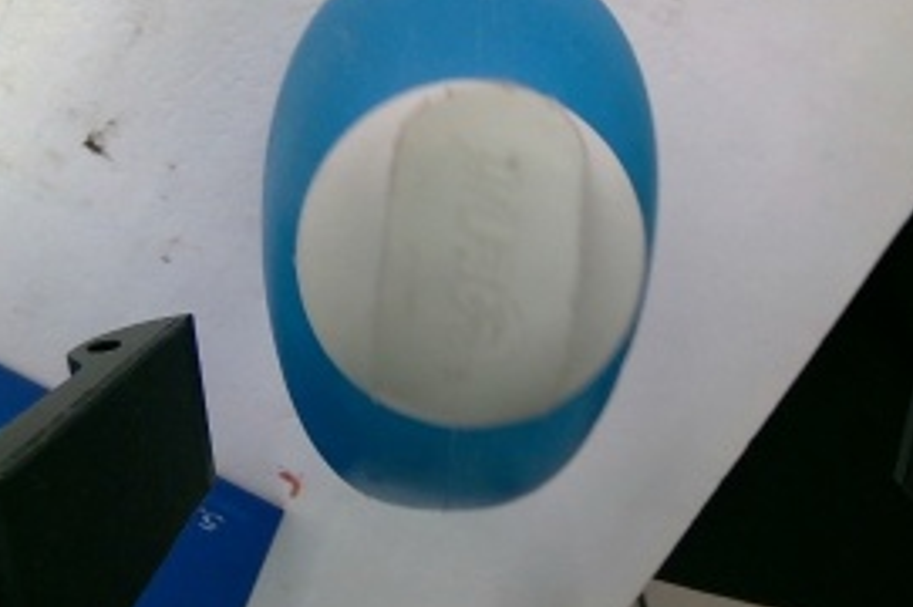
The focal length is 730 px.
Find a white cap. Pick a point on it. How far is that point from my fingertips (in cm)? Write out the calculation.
Where the fingertips would meet: at (551, 375), depth ≈ 11.4 cm
White cap: at (469, 251), depth ≈ 6.7 cm
Forward = object depth − fingertip depth = 6.7 − 11.4 = -4.7 cm
Right of the fingertips ≈ -1.1 cm
Down from the fingertips ≈ -1.4 cm
Distance = √(forward² + right² + down²) = √((-4.7)² + (-1.1)² + (-1.4)²) = 5.0 cm
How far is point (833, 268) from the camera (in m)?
0.273
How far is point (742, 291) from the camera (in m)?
0.273
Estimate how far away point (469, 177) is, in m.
0.066
